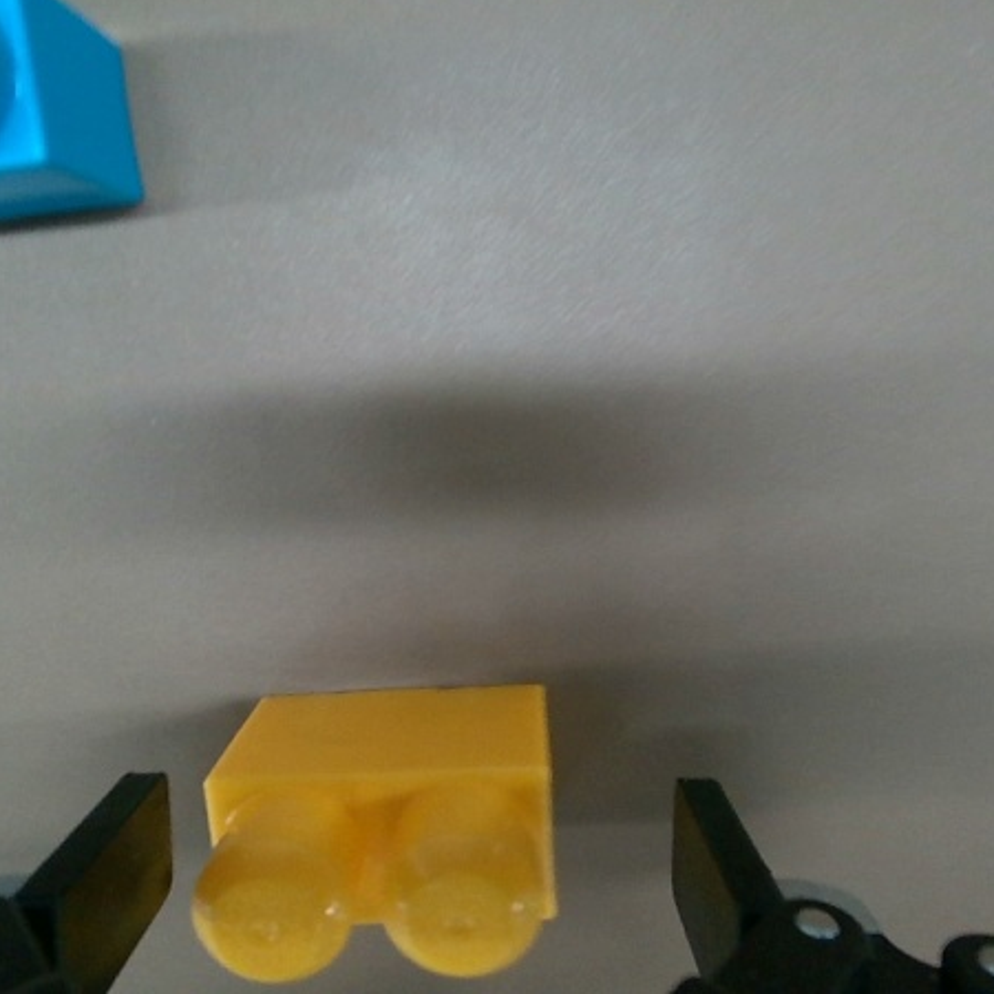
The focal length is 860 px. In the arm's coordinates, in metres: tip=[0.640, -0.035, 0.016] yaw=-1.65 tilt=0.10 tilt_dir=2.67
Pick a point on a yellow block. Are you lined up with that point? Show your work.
Yellow block: pixel (378, 829)
Where the gripper would land: (425, 797)
Offset right in the image ≈ -0.007 m
Offset up in the image ≈ 0.000 m
Image right, in the arm's axes = (cos(yaw), sin(yaw)) = (cos(-1.65), sin(-1.65)) = (-0.079, -0.997)
Image up, in the arm's axes = (-sin(yaw), cos(yaw)) = (0.997, -0.079)
Move = offset right * image right + offset up * image up = -0.007 * (-0.079, -0.997) + 0.000 * (0.997, -0.079) = (0.001, 0.007) m
Target = tip + move = (0.640, -0.035) + (0.001, 0.007) = (0.641, -0.028) m
Distance to move = sqrt(0.001^2 + 0.007^2) = 0.007 m
Lined up (within 0.02 m)? 0.007 < 0.02, so yes
